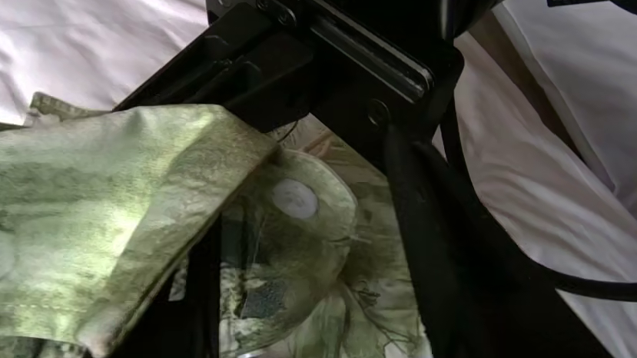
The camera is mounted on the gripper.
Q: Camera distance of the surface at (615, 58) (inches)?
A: 34.8in.
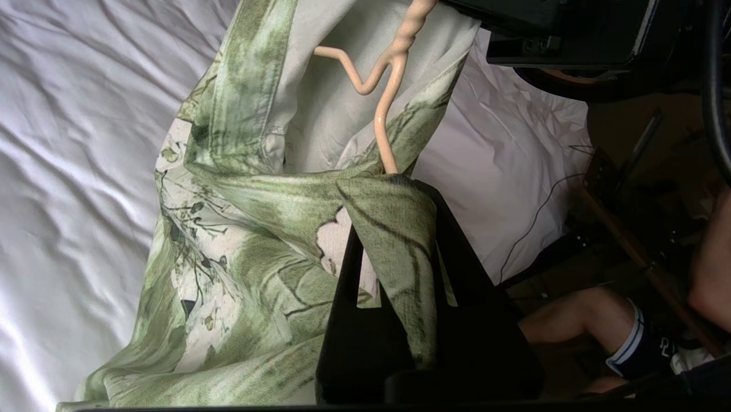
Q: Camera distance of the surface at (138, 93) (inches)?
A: 18.4in.
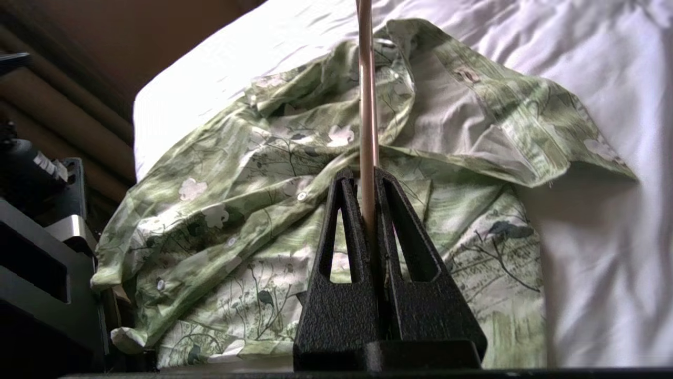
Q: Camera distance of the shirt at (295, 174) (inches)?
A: 18.0in.
